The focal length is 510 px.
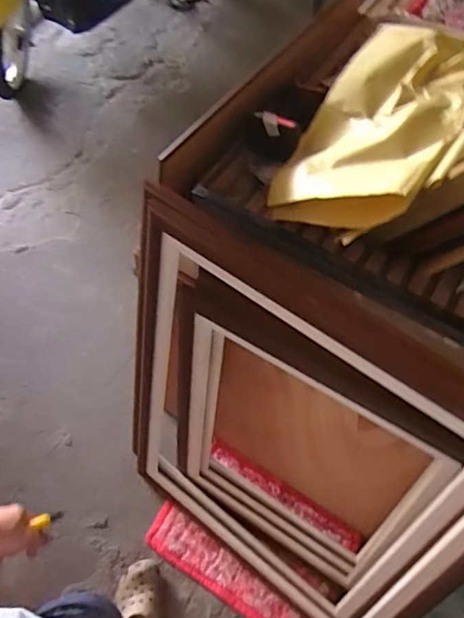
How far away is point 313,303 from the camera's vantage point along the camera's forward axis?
731 mm

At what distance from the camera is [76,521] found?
1.403m

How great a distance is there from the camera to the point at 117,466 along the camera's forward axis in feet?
4.790

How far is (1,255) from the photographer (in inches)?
74.12

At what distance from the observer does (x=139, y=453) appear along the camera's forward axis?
1383 millimetres

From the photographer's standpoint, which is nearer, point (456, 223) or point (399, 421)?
point (456, 223)

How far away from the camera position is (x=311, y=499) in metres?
1.337

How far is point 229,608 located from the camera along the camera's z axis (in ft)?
4.158

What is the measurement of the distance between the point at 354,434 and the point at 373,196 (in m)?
0.530

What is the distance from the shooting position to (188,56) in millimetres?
2502

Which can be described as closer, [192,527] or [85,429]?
[192,527]

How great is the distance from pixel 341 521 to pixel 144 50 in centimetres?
214.3

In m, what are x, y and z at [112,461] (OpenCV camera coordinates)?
(-0.334, 0.427, 1.471)

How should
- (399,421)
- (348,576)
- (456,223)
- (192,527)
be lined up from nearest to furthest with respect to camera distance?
(456,223), (399,421), (348,576), (192,527)

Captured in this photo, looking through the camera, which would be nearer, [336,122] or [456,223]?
[456,223]

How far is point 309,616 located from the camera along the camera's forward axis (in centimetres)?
122.0

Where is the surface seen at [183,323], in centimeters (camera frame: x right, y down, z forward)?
(-10.0, 3.0, 107.3)

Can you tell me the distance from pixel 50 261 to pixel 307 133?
122.3cm

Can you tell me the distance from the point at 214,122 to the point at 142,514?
102.1 cm

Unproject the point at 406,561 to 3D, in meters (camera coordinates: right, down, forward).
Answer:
(0.312, 0.451, 0.894)

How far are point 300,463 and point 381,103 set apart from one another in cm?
84.9

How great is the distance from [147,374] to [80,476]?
449 millimetres

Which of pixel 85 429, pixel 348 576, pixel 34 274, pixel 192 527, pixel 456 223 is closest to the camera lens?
pixel 456 223
